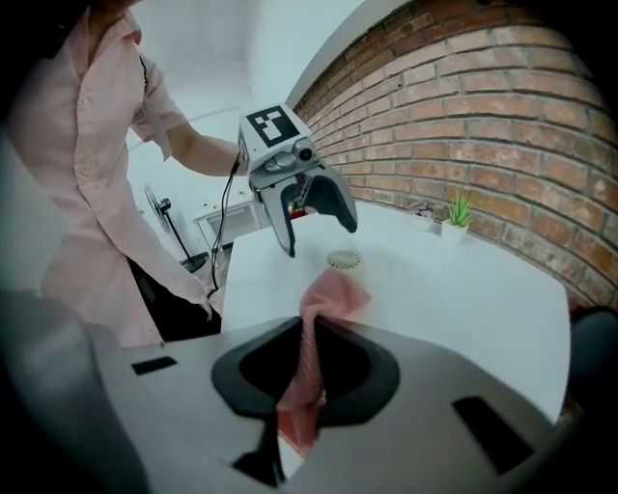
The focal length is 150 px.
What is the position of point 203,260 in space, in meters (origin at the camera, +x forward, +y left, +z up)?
(2.085, 1.738, -0.269)

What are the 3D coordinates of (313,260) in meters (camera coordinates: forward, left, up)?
(0.323, -0.010, -0.036)

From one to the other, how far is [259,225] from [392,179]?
173.5 cm

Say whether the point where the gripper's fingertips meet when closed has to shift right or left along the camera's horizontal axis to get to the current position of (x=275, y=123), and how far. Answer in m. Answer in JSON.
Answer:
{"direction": "left", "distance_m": 0.034}

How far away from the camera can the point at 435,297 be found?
0.563ft

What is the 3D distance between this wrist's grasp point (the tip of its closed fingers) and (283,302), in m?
0.135

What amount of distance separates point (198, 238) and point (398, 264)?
2684mm

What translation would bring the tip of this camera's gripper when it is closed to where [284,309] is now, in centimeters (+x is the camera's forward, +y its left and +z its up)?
(10.9, 3.1, -5.0)

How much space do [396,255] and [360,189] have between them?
0.478 m

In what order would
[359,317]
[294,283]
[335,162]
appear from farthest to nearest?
1. [335,162]
2. [294,283]
3. [359,317]

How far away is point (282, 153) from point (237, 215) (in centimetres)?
220.7

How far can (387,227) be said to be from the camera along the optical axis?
0.397m

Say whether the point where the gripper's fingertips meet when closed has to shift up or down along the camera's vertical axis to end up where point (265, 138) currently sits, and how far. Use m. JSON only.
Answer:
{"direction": "up", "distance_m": 0.176}

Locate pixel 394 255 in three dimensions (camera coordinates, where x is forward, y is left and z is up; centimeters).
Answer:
(28.3, -18.2, -2.4)

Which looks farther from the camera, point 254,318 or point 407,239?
point 407,239

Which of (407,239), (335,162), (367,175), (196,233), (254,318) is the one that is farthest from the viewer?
(196,233)

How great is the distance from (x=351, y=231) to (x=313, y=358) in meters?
0.163

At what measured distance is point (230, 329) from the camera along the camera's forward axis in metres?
0.189

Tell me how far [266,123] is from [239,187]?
7.249 feet

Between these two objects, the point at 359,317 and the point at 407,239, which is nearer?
the point at 359,317

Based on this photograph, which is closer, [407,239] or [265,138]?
[265,138]

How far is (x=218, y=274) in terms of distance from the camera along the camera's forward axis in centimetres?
169.4

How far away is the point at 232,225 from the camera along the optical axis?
211.3 cm

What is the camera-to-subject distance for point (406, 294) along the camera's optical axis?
19.4cm

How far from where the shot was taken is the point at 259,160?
0.497ft

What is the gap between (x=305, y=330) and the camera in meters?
0.100

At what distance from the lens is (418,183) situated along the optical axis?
0.384 metres
